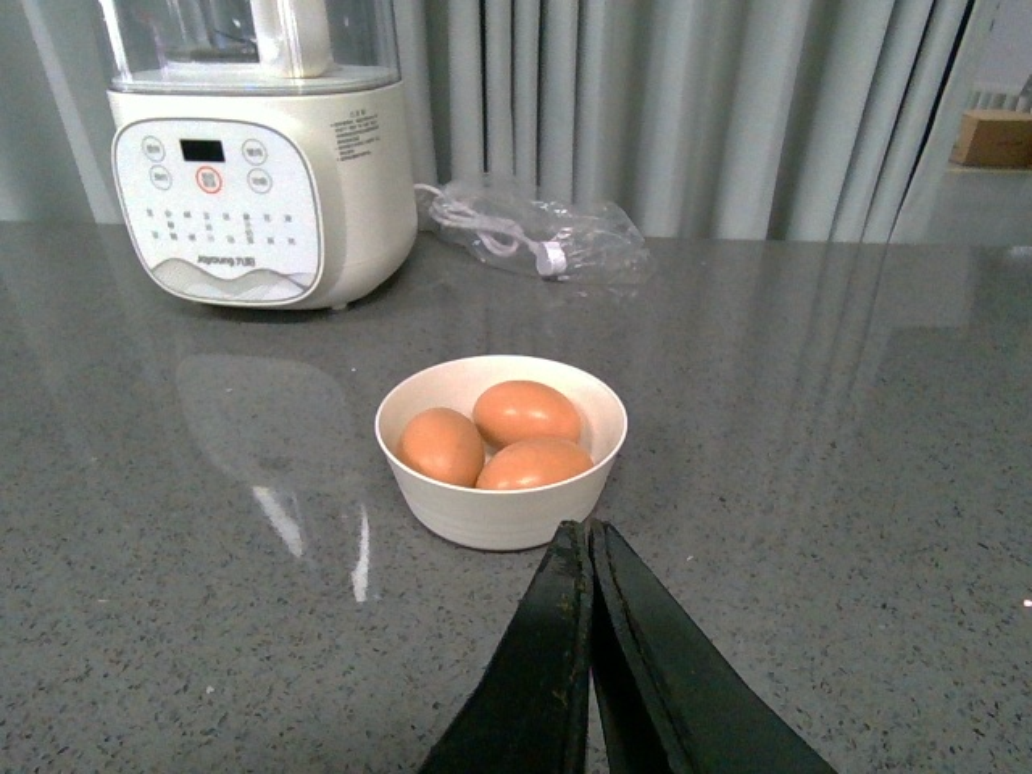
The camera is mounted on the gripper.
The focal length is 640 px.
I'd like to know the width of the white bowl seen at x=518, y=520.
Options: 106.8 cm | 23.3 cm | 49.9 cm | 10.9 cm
10.9 cm

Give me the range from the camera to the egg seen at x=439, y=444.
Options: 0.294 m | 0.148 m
0.294 m

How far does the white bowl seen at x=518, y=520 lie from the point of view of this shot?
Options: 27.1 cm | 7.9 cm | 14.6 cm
27.1 cm

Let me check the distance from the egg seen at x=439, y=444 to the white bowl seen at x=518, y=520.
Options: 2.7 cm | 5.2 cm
5.2 cm

